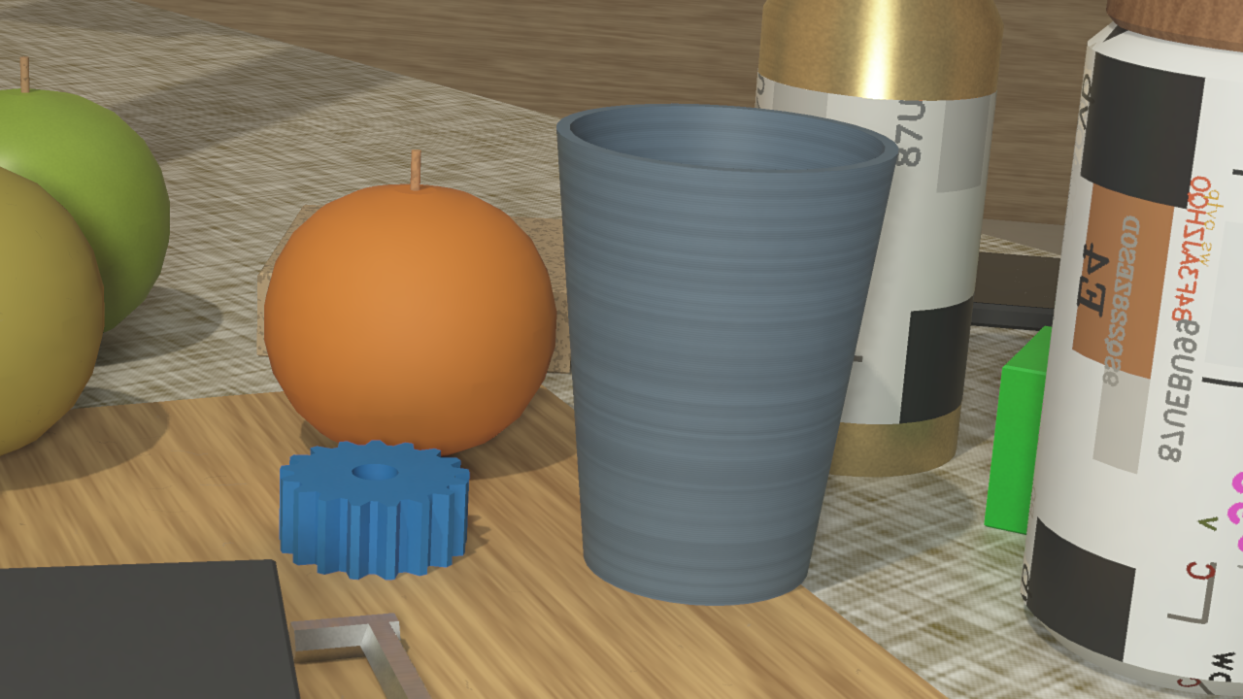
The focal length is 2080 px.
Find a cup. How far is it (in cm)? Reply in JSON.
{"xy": [713, 335], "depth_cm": 43.6}
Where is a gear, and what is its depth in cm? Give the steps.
Position in the image: (373, 509)
Endpoints: (280, 507), (467, 512)
Apparent size = √((467 - 280)² + (512 - 507)²) = 187 px
Real size ≈ 4.3 cm
Depth = focal length × real size / apparent size = 2080 × 4.3 / 187 = 47.8 cm
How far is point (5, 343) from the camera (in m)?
0.484
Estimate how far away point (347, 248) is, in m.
0.509
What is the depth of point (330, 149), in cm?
91.8
